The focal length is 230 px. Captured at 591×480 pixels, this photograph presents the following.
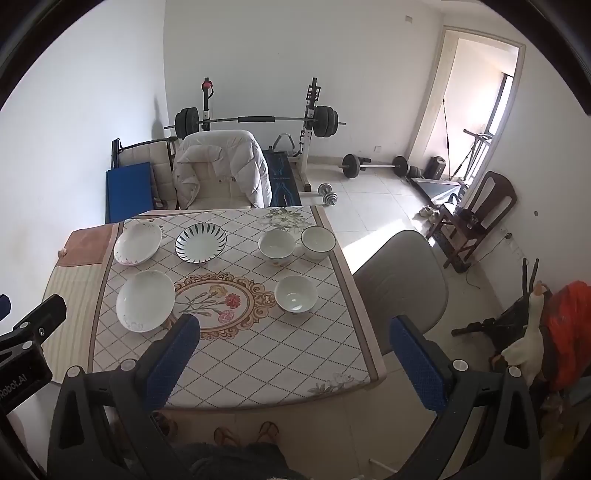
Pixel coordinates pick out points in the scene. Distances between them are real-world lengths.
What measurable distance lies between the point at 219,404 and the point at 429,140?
319.4cm

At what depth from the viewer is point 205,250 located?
0.682 m

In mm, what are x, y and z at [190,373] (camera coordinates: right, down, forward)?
(-243, 288, 440)

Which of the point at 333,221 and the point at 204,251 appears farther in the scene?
the point at 333,221

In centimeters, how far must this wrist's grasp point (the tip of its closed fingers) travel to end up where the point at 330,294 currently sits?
51.5

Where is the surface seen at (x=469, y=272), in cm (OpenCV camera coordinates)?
(168.1, 20.6, 169.1)

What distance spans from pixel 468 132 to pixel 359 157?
1662mm

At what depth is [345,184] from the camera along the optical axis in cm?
227.2

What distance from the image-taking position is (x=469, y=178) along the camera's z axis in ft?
8.675

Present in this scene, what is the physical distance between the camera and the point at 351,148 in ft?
7.917

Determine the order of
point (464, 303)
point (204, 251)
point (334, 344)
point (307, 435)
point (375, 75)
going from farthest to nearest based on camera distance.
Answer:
point (375, 75)
point (464, 303)
point (307, 435)
point (204, 251)
point (334, 344)

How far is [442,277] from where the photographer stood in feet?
1.822

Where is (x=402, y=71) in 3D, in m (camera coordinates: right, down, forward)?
(1.162, -1.923, 1.645)

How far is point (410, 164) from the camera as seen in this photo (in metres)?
2.540

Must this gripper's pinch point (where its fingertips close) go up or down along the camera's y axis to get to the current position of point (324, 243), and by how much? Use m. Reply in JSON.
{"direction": "up", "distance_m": 0.060}

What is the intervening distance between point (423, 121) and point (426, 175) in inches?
31.76

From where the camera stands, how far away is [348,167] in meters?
2.307

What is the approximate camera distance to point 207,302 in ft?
1.863

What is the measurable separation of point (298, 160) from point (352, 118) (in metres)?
0.782

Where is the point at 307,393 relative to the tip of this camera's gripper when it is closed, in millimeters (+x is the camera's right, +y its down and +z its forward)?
(30, 288, 317)

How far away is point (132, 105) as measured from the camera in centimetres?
102.6

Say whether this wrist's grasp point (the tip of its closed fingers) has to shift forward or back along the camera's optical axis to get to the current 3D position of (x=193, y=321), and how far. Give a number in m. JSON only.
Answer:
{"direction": "back", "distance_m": 0.020}

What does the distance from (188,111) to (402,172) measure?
2.477 meters

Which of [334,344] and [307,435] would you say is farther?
[307,435]

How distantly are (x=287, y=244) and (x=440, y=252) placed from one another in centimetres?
175.3

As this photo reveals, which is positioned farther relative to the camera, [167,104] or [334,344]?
[167,104]

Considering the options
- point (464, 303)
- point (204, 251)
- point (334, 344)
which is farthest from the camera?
point (464, 303)
